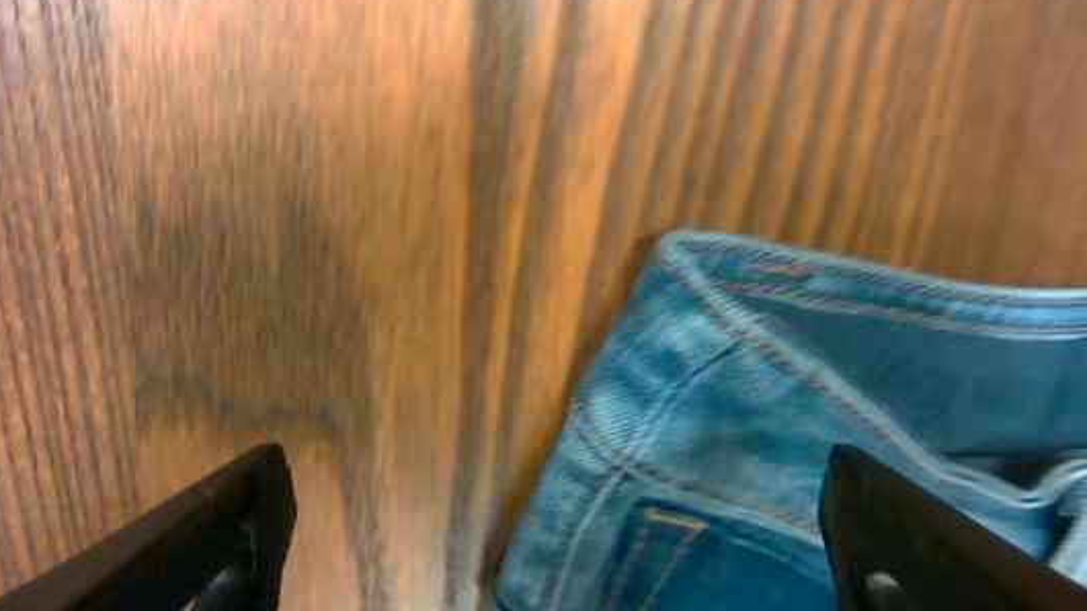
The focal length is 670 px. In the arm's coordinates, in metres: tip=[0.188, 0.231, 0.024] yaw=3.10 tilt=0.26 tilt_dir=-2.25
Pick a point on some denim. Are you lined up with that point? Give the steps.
Denim: at (893, 378)
Going straight down, the gripper lands at: (528, 369)
Offset right in the image ≈ 0.079 m
Offset up in the image ≈ -0.007 m
Image right, in the arm's axes = (cos(yaw), sin(yaw)) = (cos(3.10), sin(3.10)) = (-0.999, 0.042)
Image up, in the arm's axes = (-sin(yaw), cos(yaw)) = (-0.042, -0.999)
Move = offset right × image right + offset up × image up = 0.079 × (-0.999, 0.042) + (-0.007) × (-0.042, -0.999) = (-0.079, 0.010) m
Target = tip + move = (0.188, 0.231) + (-0.079, 0.010) = (0.109, 0.241) m
Length of the move = √((-0.079)² + 0.010²) = 0.080 m
Lined up (within 0.02 m)? 0.080 ≥ 0.02, so no
